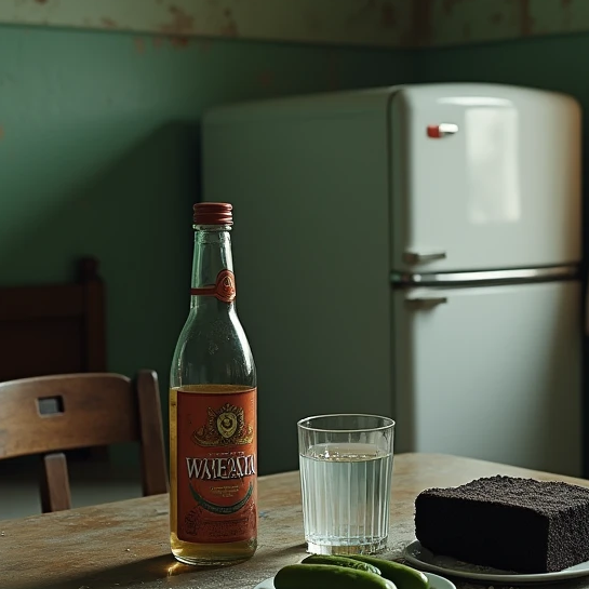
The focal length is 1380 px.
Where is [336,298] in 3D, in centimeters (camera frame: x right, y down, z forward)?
(10, 1, 321)

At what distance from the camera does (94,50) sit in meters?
3.41

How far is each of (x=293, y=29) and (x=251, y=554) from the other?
255 cm

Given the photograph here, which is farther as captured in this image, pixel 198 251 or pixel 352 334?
pixel 352 334

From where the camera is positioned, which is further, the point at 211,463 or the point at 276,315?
the point at 276,315

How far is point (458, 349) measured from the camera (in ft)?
10.2

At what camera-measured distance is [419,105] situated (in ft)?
9.92

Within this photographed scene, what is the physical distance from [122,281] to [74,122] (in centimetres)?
41

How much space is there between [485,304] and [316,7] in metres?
1.12

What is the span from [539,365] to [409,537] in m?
1.86

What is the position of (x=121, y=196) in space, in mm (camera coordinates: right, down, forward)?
(-431, -246, 3488)

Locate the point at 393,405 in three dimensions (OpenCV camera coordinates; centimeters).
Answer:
(22, 25, 308)

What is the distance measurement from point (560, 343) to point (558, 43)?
0.84m

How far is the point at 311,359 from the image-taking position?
3.29m

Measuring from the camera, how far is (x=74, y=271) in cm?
341

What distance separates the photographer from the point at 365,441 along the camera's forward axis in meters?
1.40

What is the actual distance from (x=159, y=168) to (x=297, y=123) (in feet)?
1.50

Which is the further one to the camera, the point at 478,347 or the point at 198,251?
the point at 478,347

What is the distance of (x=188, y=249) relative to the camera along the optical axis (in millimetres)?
3629

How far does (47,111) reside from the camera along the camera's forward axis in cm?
334

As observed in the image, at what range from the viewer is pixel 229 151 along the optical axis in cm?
345
